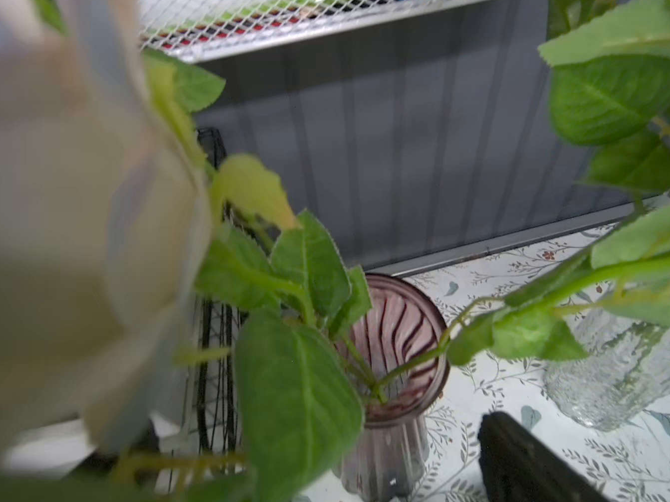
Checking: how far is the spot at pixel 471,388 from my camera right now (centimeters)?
39.7 centimeters.

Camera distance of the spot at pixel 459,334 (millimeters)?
179 millimeters.

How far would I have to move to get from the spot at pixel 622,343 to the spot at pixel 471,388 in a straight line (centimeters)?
15.5 centimeters.

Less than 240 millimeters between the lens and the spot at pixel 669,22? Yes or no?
Yes.

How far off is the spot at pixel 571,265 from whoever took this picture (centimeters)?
13.9 centimeters.

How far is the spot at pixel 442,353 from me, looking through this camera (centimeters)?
19.7 centimeters.

